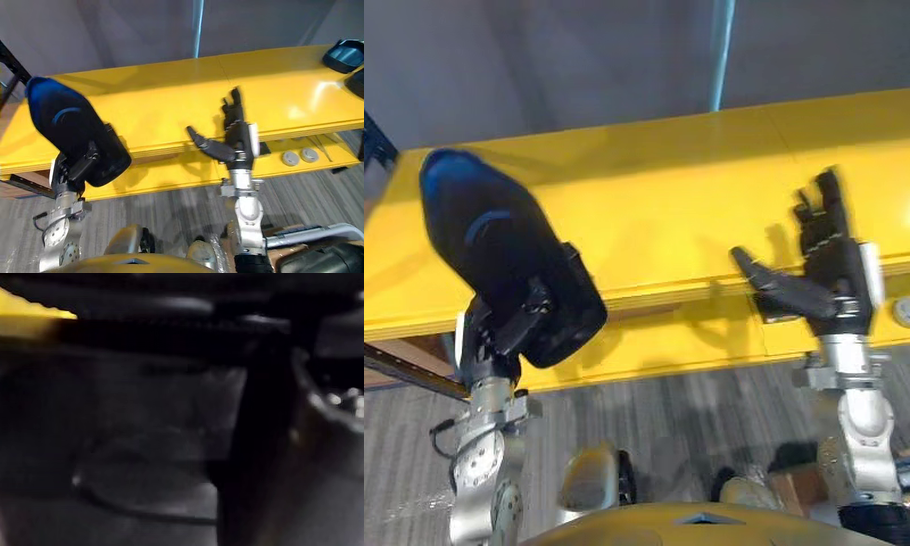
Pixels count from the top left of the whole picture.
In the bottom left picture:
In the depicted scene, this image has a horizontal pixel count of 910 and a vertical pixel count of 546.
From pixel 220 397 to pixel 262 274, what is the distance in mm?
54

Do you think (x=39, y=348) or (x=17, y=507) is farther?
(x=17, y=507)

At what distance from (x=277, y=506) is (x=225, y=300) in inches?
1.79

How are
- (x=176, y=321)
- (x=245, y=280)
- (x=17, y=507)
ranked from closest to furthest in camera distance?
(x=245, y=280) < (x=176, y=321) < (x=17, y=507)

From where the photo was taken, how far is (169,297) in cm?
5.4

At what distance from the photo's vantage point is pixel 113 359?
3.48 inches

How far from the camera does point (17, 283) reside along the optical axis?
0.211 feet

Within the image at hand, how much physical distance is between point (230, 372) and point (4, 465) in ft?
0.336

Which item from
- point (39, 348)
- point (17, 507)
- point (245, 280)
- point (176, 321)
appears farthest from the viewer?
point (17, 507)

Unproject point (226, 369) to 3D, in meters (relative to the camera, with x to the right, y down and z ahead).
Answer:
(0.015, -0.013, 0.091)

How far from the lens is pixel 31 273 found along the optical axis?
56mm

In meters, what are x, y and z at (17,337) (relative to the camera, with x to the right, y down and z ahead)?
(-0.054, -0.024, 0.092)

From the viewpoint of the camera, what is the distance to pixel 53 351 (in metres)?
0.093

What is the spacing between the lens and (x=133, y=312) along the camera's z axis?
62 mm

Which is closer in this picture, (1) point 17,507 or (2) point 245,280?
(2) point 245,280

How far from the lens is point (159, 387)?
0.098 meters

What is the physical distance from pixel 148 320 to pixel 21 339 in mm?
49

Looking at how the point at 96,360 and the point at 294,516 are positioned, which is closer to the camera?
the point at 294,516

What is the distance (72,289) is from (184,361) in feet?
0.128

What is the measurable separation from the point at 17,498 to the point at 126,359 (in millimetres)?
89

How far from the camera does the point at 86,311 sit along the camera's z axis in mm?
64

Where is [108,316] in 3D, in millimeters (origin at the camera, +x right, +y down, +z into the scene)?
(-17, -22, 64)

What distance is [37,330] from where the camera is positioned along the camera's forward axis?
0.092 metres
